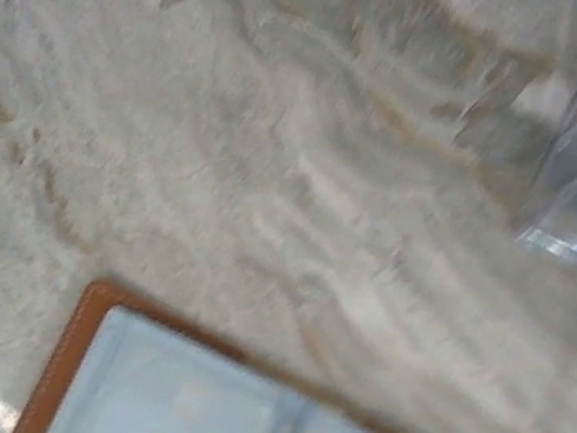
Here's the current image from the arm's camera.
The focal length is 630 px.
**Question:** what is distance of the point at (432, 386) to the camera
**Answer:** 0.209 m.

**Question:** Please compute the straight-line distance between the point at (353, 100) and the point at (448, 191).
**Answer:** 0.044 m.

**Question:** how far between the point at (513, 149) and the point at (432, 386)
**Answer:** 0.083 m.

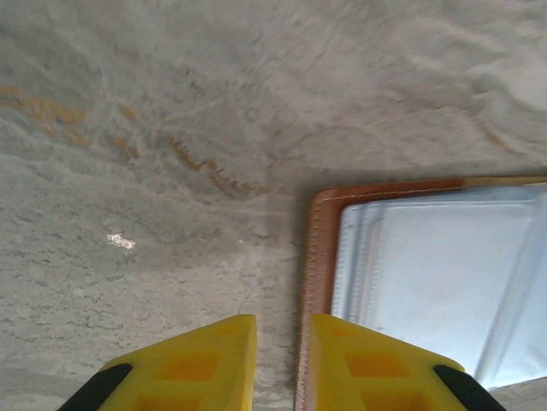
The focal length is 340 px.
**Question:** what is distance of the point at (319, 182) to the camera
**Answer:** 0.108 m.

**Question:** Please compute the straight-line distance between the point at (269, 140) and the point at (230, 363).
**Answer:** 0.062 m.

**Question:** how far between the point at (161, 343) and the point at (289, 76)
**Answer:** 0.075 m.

